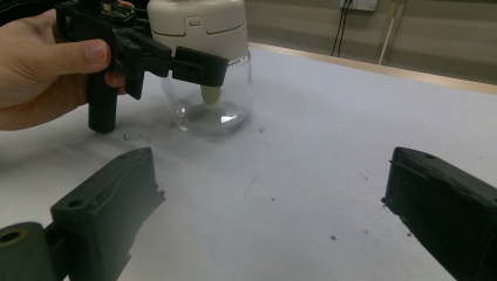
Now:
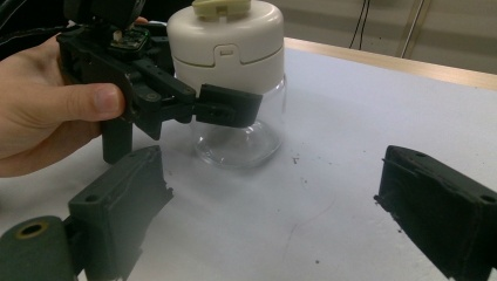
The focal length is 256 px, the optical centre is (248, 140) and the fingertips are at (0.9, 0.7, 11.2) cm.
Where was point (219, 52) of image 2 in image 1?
[189, 22]
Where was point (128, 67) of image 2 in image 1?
[115, 27]
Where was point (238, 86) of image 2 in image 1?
[206, 50]
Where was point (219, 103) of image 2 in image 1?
[191, 61]
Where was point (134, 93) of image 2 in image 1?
[119, 43]
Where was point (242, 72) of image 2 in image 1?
[208, 41]
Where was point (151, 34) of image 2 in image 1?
[137, 15]
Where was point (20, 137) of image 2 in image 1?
[20, 86]
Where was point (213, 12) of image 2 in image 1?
out of view
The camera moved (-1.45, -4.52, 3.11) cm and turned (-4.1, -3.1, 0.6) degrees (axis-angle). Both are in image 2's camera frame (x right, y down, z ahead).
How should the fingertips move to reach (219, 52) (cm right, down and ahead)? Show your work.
In image 1: (189, 22)
Lens distortion: small
Without the rotation = (189, 22) rotated by (4.1, 3.1, -0.6) degrees = (200, 1)
Shift in y = 1 - 52 = -51 px
Pixels from centre = 1 - 140 = -139 px
Depth = (focal length * move down - pixels from centre * move ahead) / shift = (256 * (-4.52) - (-139) * 3.11) / (-51) = (-1157.12 - (-432.29)) / (-51) = -724.83 / (-51) = 14.2 cm
Right of the camera = (x - centre x) * depth / focal length = (219 - 248) * 14.2 / 256 = -1.6 cm
Down from the camera = (y - centre y) * depth / focal length = (52 - 140) * 14.2 / 256 = -4.9 cm
Offset = (right, down, depth) - fingertips = (-1.6, -4.9, 14.2) - (0.9, 0.7, 11.2) = (-2.5, -5.6, 3.0) cm
Between the fingers? no
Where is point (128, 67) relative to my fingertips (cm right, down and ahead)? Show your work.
In image 1: (115, 27)
Lens distortion: small
Without the rotation = (115, 27) rotated by (4.1, 3.1, -0.6) degrees = (127, 9)
Shift in y = 9 - 67 = -58 px
Pixels from centre = 9 - 140 = -131 px
Depth = (focal length * move down - pixels from centre * move ahead) / shift = (256 * (-4.52) - (-131) * 3.11) / (-58) = (-1157.12 - (-407.41)) / (-58) = -749.71 / (-58) = 12.9 cm
Right of the camera = (x - centre x) * depth / focal length = (128 - 248) * 12.9 / 256 = -6.0 cm
Down from the camera = (y - centre y) * depth / focal length = (67 - 140) * 12.9 / 256 = -3.7 cm
Offset = (right, down, depth) - fingertips = (-6.0, -3.7, 12.9) - (0.9, 0.7, 11.2) = (-6.9, -4.4, 1.7) cm
Between the fingers? no
